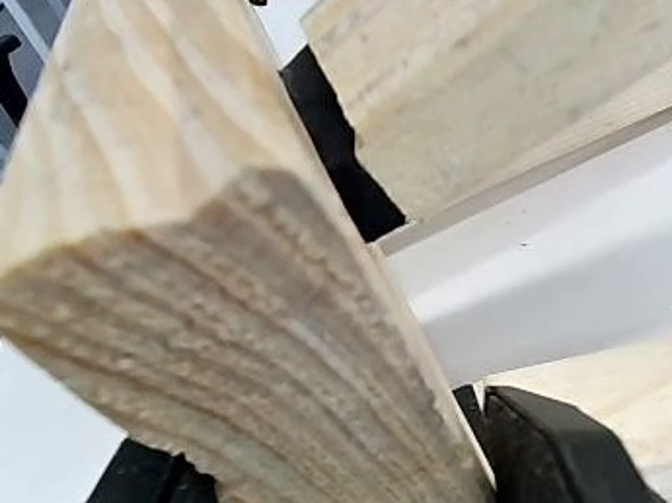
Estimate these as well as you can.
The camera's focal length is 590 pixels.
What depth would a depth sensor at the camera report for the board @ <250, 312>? 2 inches.
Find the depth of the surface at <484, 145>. 3 inches.
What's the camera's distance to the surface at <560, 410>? 3 inches.
